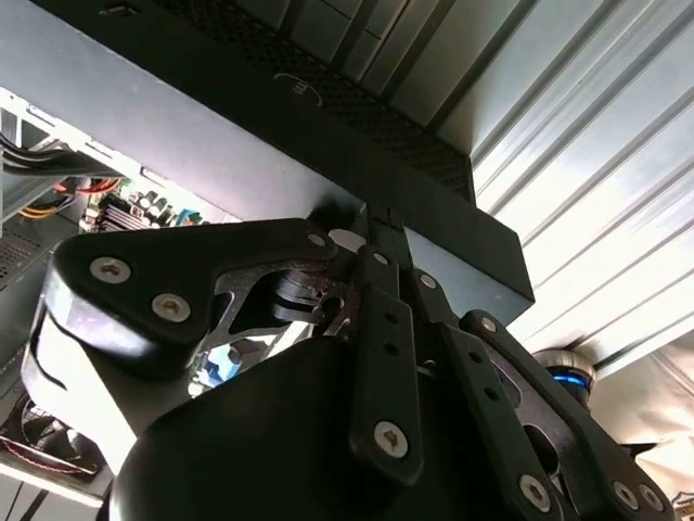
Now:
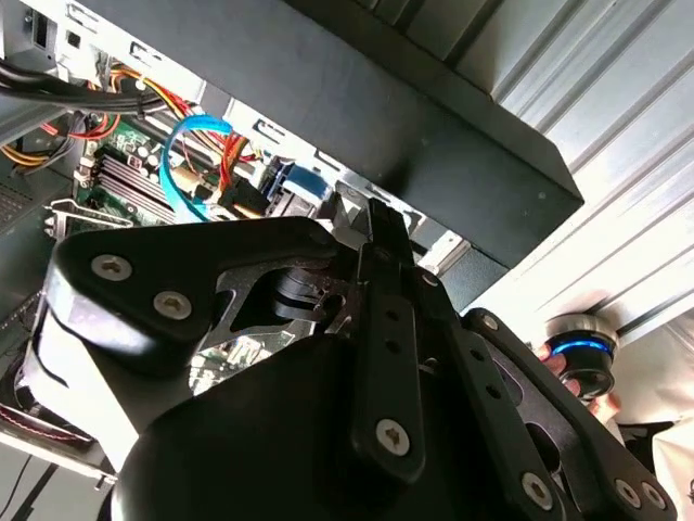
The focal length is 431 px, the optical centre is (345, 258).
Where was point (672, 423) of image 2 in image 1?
[654, 444]
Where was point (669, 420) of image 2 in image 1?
[650, 442]
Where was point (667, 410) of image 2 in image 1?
[648, 433]
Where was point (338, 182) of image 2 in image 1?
hidden
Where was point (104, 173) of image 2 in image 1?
[108, 220]
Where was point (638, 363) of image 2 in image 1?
[621, 387]
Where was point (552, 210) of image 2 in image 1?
[509, 306]
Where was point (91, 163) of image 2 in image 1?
[96, 214]
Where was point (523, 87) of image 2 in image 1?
[500, 149]
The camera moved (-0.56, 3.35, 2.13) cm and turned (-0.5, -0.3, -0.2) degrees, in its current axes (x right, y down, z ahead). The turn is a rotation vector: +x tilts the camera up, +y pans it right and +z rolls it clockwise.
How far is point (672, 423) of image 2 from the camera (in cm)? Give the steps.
Match in image 1: (654, 444)
Lens distortion: small
Without the rotation = (654, 444) rotated by (0.5, 0.3, 0.2) degrees = (656, 441)
Disparity in y = 441 - 423 = 18 px
Pixels from centre = 441 - 258 = 183 px
Depth = (focal length * move down - pixels from centre * move ahead) / disparity = (431 * 3.35 - 183 * 2.13) / 18 = (1443.85 - 389.79) / 18 = 1054.06 / 18 = 58.6 cm
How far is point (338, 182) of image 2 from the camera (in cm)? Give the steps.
Match in image 1: hidden, so can't triangulate
Depth: about 16.5 cm
